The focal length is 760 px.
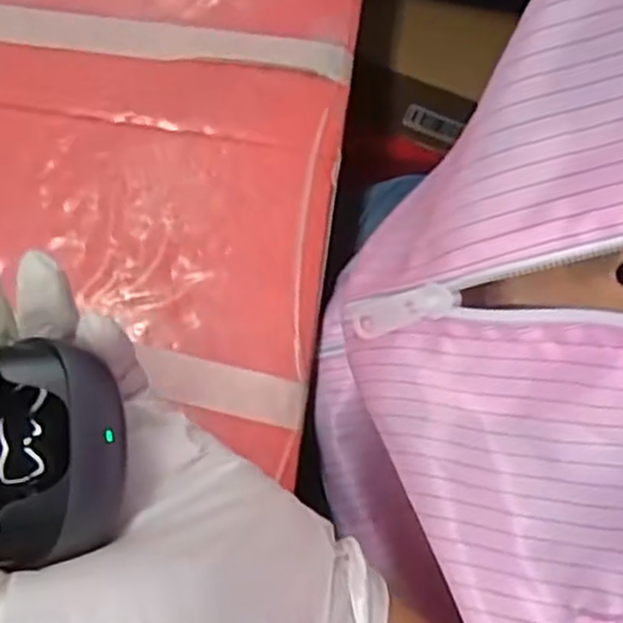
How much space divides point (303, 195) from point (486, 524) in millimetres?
180

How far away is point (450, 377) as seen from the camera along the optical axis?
222 mm

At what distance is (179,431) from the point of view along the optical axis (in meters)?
0.228

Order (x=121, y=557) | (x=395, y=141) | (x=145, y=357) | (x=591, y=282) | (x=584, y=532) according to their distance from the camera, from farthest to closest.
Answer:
(x=395, y=141) → (x=145, y=357) → (x=591, y=282) → (x=584, y=532) → (x=121, y=557)

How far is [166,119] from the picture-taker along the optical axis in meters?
0.337

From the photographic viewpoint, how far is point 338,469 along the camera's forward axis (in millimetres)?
339

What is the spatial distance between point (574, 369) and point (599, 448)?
0.020m

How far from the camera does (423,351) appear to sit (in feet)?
0.743

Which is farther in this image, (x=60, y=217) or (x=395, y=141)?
(x=395, y=141)

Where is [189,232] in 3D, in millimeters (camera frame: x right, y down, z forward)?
(-53, -34, 324)

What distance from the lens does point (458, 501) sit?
0.207m

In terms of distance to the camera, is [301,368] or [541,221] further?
[301,368]

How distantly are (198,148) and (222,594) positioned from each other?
0.214 meters

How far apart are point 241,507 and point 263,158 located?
18.4 cm

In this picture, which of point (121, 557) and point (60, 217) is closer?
point (121, 557)

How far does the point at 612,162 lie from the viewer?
0.675 feet

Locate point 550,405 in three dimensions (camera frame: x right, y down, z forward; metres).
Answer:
(0.062, 0.025, 0.208)

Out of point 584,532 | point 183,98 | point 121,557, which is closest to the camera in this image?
point 121,557

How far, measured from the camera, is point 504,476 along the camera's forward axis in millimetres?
208

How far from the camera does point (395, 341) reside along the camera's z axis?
0.231 meters

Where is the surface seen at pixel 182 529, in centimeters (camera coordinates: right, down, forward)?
(-3.3, 5.5, 18.8)

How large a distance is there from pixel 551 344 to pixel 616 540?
50mm

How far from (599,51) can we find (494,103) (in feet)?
0.089
